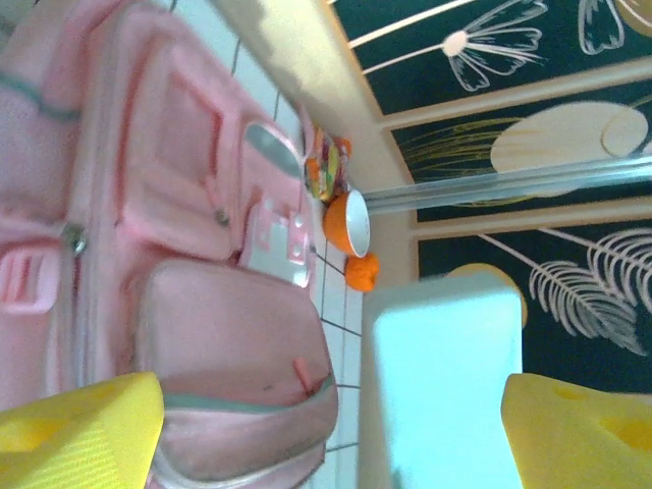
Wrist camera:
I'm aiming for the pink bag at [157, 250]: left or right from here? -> Left
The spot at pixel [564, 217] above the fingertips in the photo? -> Yes
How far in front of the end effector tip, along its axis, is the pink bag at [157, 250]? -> 16.1 centimeters
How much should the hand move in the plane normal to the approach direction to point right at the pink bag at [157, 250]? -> Left 11.0 centimeters, down 4.5 centimeters
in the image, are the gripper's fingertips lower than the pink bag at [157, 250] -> Yes
